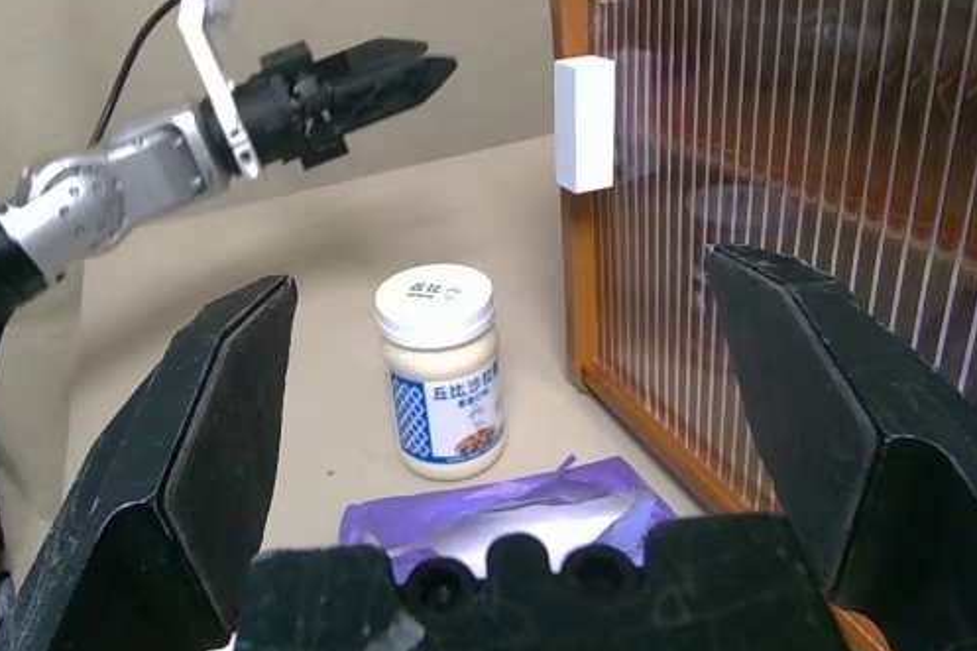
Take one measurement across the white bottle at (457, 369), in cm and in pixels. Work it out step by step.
Real size ≈ 4.7 cm
Edges: (390, 377), (496, 366)
Size in pixels = sqrt((496 - 390)^2 + (377 - 366)^2) = 107 px
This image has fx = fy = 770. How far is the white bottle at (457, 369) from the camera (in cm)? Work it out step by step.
Distance = focal length * real size / size in pixels = 770 * 4.7 / 107 = 33.8 cm
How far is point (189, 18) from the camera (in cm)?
38.0
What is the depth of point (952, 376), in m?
0.196
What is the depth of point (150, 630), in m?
0.068
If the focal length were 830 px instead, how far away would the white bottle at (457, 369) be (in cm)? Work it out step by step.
Distance = focal length * real size / size in pixels = 830 * 4.7 / 107 = 36.5 cm
